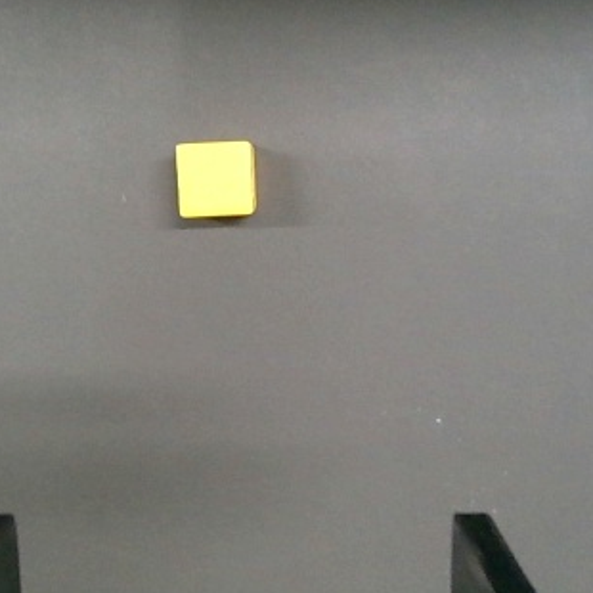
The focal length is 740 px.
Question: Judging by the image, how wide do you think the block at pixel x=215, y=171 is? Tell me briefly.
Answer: Just about 5.2 centimeters.

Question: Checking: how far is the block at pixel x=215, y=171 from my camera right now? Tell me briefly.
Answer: Roughly 50.3 centimeters.

